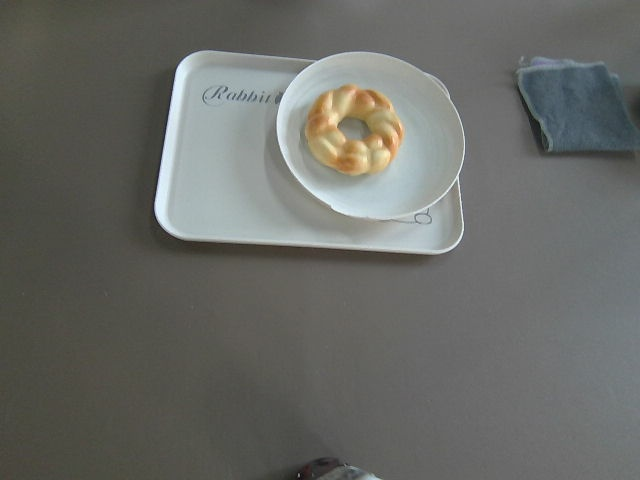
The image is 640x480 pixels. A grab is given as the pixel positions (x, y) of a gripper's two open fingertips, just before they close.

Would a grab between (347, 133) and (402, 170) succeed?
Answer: Yes

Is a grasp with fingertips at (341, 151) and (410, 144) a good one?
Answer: No

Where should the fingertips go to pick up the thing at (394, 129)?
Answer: [[345, 130], [407, 165]]

